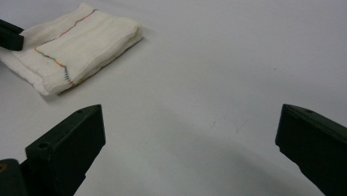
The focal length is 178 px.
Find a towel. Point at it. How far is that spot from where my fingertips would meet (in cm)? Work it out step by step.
Where the fingertips would meet: at (187, 111), depth ≈ 11.2 cm
Towel: at (73, 45), depth ≈ 22.5 cm
Forward = object depth - fingertip depth = 22.5 - 11.2 = 11.3 cm
Right of the fingertips ≈ -13.5 cm
Down from the fingertips ≈ -7.6 cm
Total distance = sqrt(forward^2 + right^2 + down^2) = sqrt(11.3^2 + (-13.5)^2 + (-7.6)^2) = 19.2 cm
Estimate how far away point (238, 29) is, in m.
0.211
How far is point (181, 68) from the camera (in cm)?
19.0
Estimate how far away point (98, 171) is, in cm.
13.9
